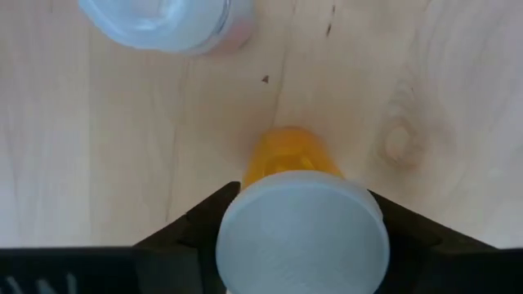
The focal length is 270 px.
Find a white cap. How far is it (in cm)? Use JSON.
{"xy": [302, 245], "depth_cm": 6.3}
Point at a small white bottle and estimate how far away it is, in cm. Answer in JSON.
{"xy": [191, 27], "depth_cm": 6.5}
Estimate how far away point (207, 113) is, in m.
0.128
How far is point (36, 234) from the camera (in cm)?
15.4
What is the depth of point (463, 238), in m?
0.063
